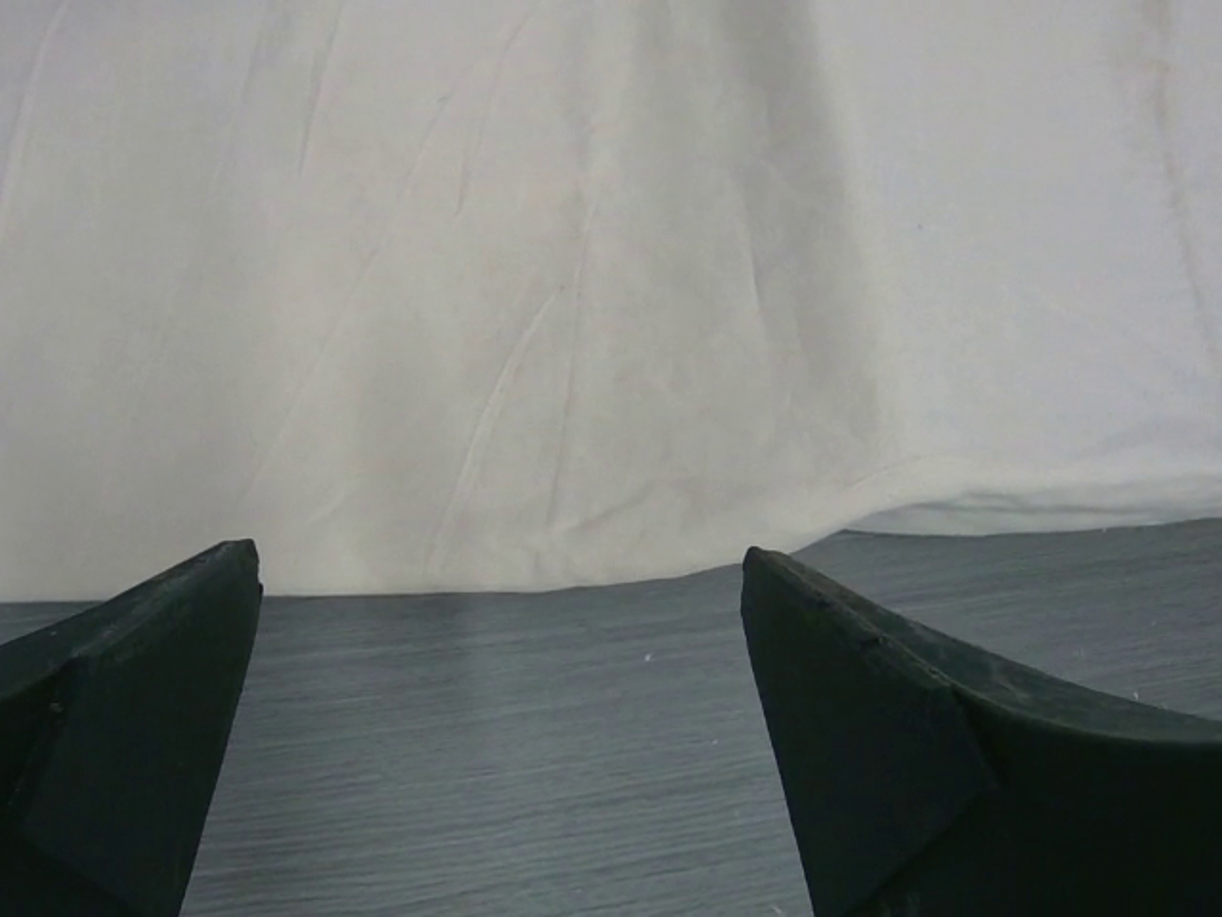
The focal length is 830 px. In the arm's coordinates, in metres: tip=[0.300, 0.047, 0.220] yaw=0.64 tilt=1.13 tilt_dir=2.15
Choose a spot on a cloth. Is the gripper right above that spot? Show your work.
Cloth: pixel (491, 295)
Where the gripper would land: (443, 627)
Offset right in the picture ≈ 0.018 m
Offset up in the picture ≈ 0.143 m
Picture right, in the arm's axes = (cos(yaw), sin(yaw)) = (cos(0.64), sin(0.64)) = (0.802, 0.597)
Picture up, in the arm's axes = (-sin(yaw), cos(yaw)) = (-0.597, 0.802)
Move = offset right × picture right + offset up × picture up = 0.018 × (0.802, 0.597) + 0.143 × (-0.597, 0.802) = (-0.071, 0.125) m
Goal = tip + move = (0.300, 0.047) + (-0.071, 0.125) = (0.229, 0.172) m
Length of the move = √((-0.071)² + 0.125²) = 0.144 m
Lined up (within 0.02 m)? 0.144 ≥ 0.02, so no
